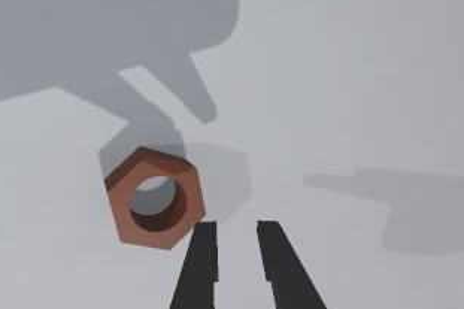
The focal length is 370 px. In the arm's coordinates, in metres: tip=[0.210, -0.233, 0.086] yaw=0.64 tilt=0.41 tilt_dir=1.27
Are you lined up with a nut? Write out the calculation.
Nut: at (164, 221)
Spot straight below the gripper: (195, 187)
Offset right in the picture ~ -0.019 m
Offset up in the picture ~ -0.010 m
Picture right, in the arm's axes = (cos(yaw), sin(yaw)) = (cos(0.64), sin(0.64)) = (0.802, 0.597)
Picture up, in the arm's axes = (-sin(yaw), cos(yaw)) = (-0.597, 0.802)
Move = offset right * picture right + offset up * picture up = -0.019 * (0.802, 0.597) + (-0.010) * (-0.597, 0.802) = (-0.009, -0.019) m
New position = tip + move = (0.210, -0.233) + (-0.009, -0.019) = (0.201, -0.252) m
Distance to move = sqrt((-0.009)**2 + (-0.019)**2) = 0.021 m
Lined up (within 0.02 m)? 0.021 >= 0.02, so no
